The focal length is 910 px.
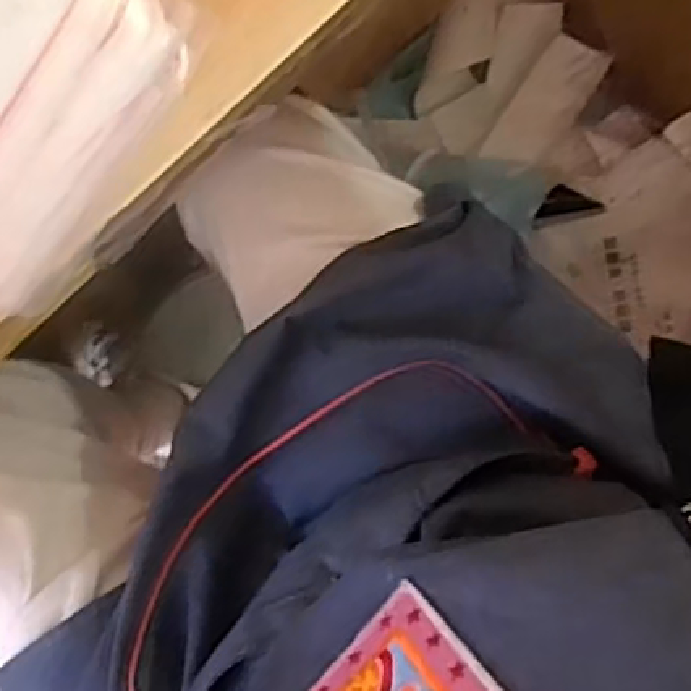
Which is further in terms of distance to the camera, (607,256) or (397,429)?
(607,256)

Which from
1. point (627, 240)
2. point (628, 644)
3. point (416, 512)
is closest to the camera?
point (628, 644)

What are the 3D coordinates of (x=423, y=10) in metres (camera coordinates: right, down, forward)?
(0.094, -0.419, 1.145)

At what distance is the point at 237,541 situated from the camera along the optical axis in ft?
1.822

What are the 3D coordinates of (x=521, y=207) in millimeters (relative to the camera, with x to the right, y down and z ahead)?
(220, -177, 1199)

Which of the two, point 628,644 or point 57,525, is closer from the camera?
point 628,644

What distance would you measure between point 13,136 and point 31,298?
0.093 meters

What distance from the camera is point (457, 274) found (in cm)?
54.0

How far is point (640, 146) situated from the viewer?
1166mm

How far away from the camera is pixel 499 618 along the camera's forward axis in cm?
29.4

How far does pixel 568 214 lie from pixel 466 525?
82.0 cm

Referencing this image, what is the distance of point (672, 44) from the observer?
1135mm

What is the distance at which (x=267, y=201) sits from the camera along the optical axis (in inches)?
22.87

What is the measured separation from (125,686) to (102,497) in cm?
12.5

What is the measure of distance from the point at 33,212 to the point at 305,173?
171 millimetres

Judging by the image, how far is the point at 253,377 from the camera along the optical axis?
53.0 cm

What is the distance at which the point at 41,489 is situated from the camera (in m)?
0.572

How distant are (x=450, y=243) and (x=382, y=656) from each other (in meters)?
0.281

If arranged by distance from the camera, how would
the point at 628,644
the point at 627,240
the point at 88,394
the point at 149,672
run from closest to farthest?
the point at 628,644
the point at 149,672
the point at 88,394
the point at 627,240

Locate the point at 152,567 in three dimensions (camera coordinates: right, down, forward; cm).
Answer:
(-11.3, 12.9, 52.7)

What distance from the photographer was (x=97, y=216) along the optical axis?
501 millimetres

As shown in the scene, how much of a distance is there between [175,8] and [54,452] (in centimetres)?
30.8

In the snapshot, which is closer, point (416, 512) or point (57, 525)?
point (416, 512)
